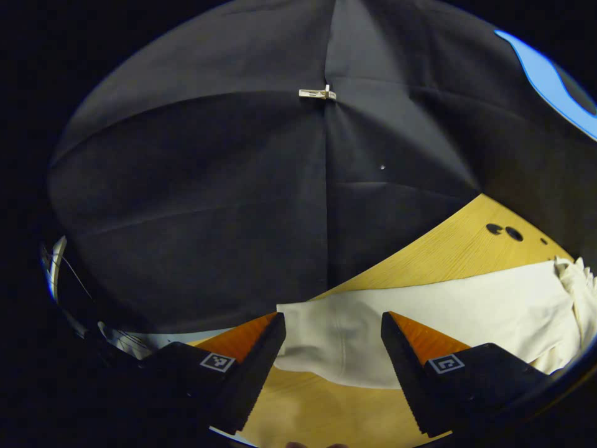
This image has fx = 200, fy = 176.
Taking depth into account, the black cloth booth wall seen at (199, 199) and the light wooden tabletop seen at (435, 255) are 51.8 cm apart.
Measured from the camera, the light wooden tabletop seen at (435, 255) is 26.2 cm away.
As the crow flies, the point at (367, 340) to the point at (307, 172) is 43.2 cm.
The point at (481, 214) appears at a camera distance of 32.9 cm.
The depth of the point at (344, 236) is 58.7 cm.
